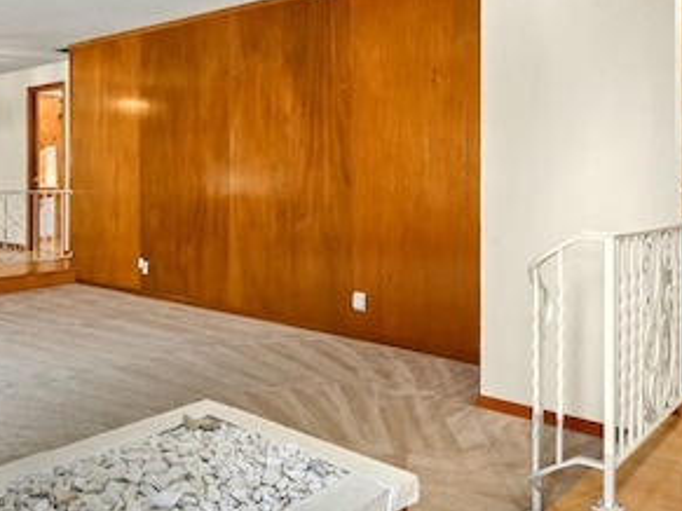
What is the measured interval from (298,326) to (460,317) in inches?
51.0

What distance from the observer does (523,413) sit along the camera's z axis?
3337 mm

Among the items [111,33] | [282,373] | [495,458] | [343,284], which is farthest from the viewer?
[111,33]

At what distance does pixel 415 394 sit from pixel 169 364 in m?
1.43

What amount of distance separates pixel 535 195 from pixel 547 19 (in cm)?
80

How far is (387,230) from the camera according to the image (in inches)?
173

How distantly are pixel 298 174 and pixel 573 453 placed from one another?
262 cm

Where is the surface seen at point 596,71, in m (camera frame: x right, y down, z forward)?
(1.09, -0.81, 3.00)

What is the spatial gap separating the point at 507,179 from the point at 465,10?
1249 millimetres

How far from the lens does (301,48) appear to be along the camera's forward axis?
15.3 feet

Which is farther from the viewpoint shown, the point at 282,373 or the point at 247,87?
the point at 247,87

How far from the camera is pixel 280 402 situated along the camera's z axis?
3.42 metres

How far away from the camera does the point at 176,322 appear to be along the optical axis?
5059 millimetres

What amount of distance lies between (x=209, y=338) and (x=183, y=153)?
176cm

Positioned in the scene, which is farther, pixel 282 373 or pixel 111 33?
pixel 111 33

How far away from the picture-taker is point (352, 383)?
3746 millimetres

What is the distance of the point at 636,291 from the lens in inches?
104

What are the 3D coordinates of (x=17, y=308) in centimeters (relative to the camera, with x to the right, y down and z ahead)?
(-269, 43, 540)

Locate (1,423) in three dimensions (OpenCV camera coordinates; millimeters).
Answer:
(-1555, 756, 3025)

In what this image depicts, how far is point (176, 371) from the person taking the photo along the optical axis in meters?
3.86

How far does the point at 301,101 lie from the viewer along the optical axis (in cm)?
472

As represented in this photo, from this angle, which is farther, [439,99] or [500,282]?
[439,99]

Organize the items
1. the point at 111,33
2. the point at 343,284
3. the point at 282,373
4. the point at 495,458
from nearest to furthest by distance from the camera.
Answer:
1. the point at 495,458
2. the point at 282,373
3. the point at 343,284
4. the point at 111,33
